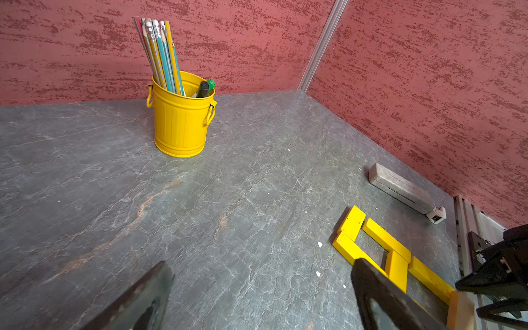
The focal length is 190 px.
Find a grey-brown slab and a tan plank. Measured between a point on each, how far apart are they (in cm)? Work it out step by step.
Grey-brown slab: pixel (400, 185), depth ≈ 49.4 cm
Tan plank: pixel (459, 311), depth ≈ 29.9 cm
Difference in the image plane ≈ 17.6 cm
Depth difference = 49.4 - 29.9 = 19.5 cm
Distance = sqrt(difference in the image plane^2 + depth difference^2) = sqrt(17.6^2 + 19.5^2) = 26.3 cm
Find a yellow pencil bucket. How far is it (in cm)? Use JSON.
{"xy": [180, 123], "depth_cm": 30.4}
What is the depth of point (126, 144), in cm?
32.8
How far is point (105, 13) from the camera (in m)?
0.320
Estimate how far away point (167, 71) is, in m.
0.278
